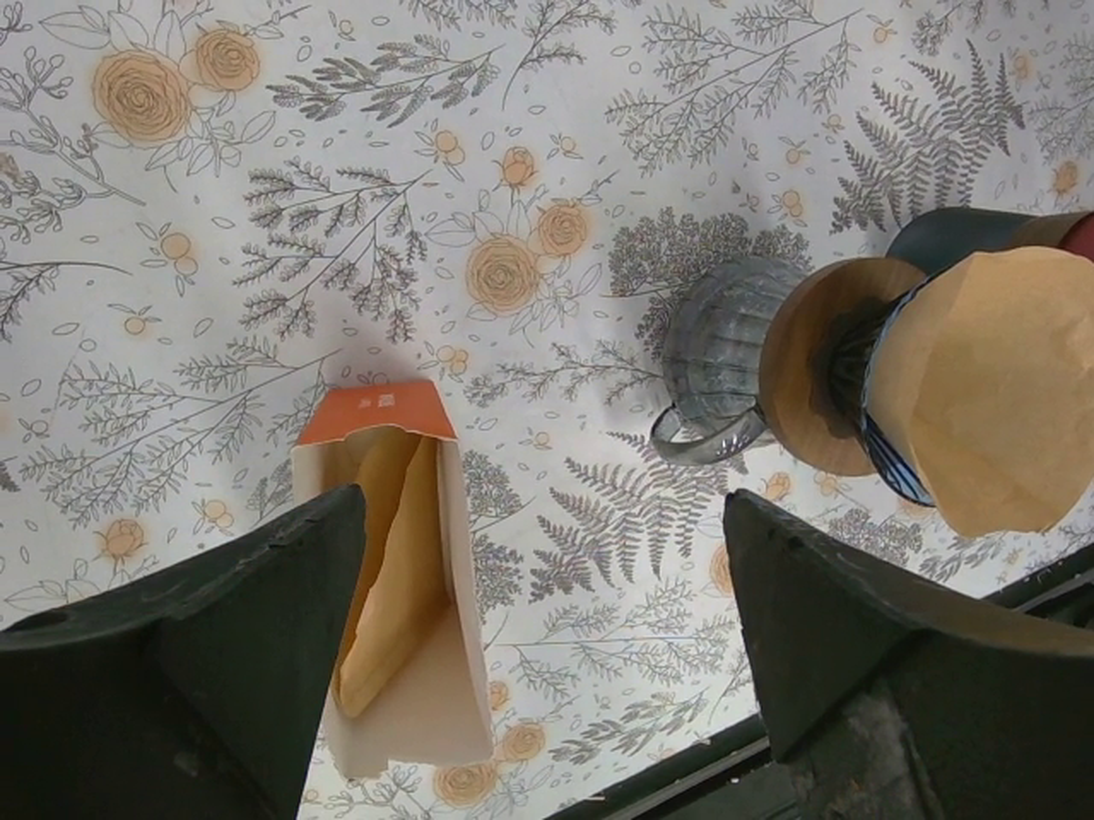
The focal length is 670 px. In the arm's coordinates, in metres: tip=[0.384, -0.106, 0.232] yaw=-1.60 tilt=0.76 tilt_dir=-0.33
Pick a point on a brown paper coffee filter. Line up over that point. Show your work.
Brown paper coffee filter: at (982, 385)
Where the gripper would land: (442, 399)
Offset right in the picture ~ 0.171 m
Offset up in the picture ~ 0.019 m
Picture right, in the arm's axes = (cos(yaw), sin(yaw)) = (cos(-1.60), sin(-1.60)) = (-0.029, -1.000)
Picture up, in the arm's axes = (-sin(yaw), cos(yaw)) = (1.000, -0.029)
Move = offset right * picture right + offset up * picture up = 0.171 * (-0.029, -1.000) + 0.019 * (1.000, -0.029) = (0.014, -0.172) m
Goal = tip + move = (0.384, -0.106) + (0.014, -0.172) = (0.398, -0.278) m
Length of the move = sqrt(0.014**2 + (-0.172)**2) = 0.173 m
Lined up before moving (within 0.02 m)? 0.173 >= 0.02, so no
